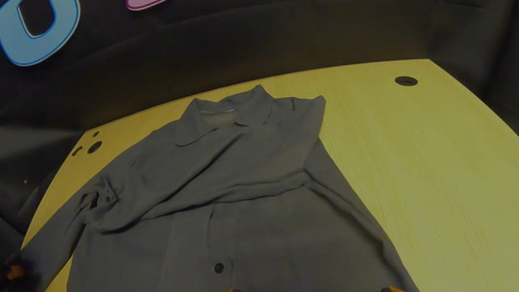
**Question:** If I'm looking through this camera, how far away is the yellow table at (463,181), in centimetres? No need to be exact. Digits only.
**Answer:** 31

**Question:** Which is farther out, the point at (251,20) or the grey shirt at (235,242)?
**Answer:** point at (251,20)

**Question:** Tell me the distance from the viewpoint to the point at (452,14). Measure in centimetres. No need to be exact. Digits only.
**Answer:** 51

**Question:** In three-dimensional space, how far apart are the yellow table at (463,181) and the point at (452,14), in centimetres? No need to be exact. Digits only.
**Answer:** 55

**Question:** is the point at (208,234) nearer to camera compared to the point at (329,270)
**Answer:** Nope

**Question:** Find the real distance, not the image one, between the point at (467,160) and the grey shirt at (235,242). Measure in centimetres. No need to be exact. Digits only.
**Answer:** 39

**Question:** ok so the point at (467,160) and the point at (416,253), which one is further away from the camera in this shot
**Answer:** point at (467,160)

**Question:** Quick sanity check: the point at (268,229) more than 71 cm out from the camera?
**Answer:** Nope

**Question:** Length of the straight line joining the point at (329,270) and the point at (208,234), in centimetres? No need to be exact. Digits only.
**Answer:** 17

